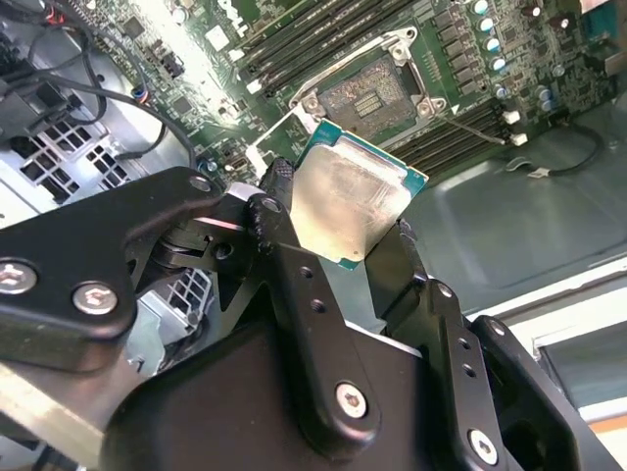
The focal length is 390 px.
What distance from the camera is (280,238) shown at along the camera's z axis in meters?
0.097

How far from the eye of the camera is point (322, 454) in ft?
0.192

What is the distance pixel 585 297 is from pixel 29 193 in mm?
336

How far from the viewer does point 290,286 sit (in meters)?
0.080

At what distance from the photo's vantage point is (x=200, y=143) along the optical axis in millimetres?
313

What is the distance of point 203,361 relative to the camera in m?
0.064

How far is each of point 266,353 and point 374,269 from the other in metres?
0.084

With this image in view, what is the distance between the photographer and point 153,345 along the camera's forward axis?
0.962 feet

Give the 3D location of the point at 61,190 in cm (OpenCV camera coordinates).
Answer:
(-17.4, -3.0, 26.8)

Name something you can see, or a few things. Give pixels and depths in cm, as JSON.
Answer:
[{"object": "thin locking lever", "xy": [479, 133], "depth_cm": 30.0}, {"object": "cpu", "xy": [353, 201], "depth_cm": 14.2}]

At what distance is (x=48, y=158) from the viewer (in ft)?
0.888

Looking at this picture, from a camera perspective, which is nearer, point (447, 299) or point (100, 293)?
point (100, 293)

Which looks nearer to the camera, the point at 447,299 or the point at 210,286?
the point at 447,299

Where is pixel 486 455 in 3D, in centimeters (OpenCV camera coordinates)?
(3.0, 3.8, 6.5)

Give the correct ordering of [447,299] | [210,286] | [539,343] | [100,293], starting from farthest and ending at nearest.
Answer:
1. [539,343]
2. [210,286]
3. [447,299]
4. [100,293]

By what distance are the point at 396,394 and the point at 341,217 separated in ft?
0.261

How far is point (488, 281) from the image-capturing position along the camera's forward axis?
23.4cm

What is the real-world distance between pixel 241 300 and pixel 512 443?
0.074 metres
